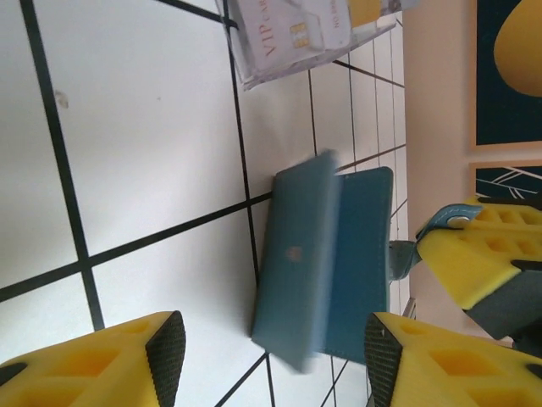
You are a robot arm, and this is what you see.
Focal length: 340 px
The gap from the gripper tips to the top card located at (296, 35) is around 152 mm.
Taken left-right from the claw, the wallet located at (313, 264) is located 18 mm to the right.
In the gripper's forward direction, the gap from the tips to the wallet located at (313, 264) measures 57 mm.
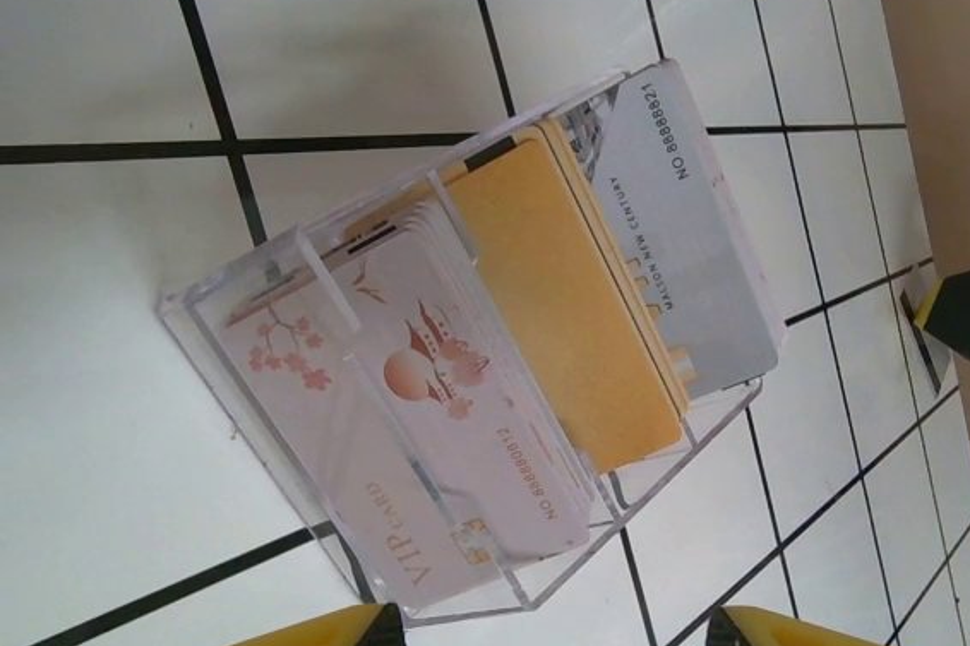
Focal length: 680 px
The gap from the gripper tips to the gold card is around 92 mm.
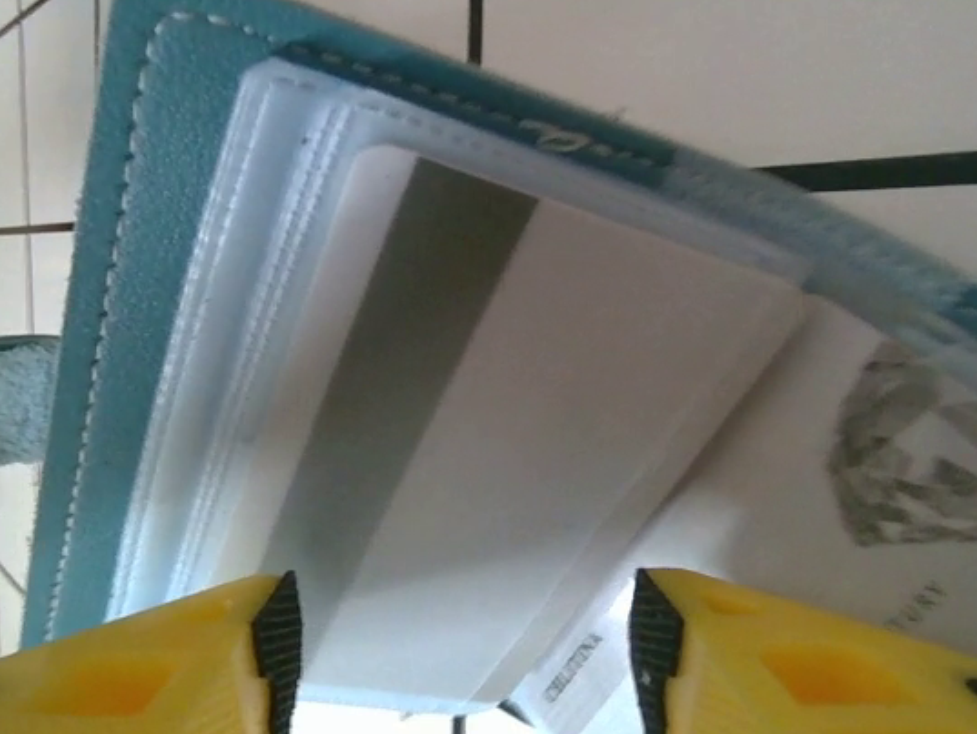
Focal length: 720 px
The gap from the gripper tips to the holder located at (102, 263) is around 60 mm.
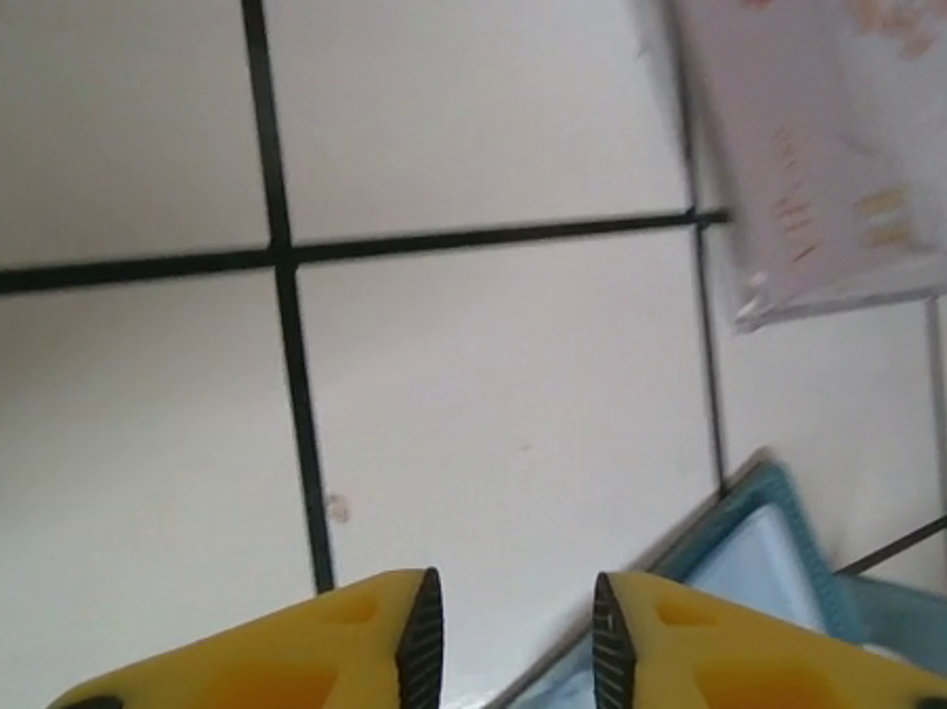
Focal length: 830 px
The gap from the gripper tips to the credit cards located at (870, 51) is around 133 mm.
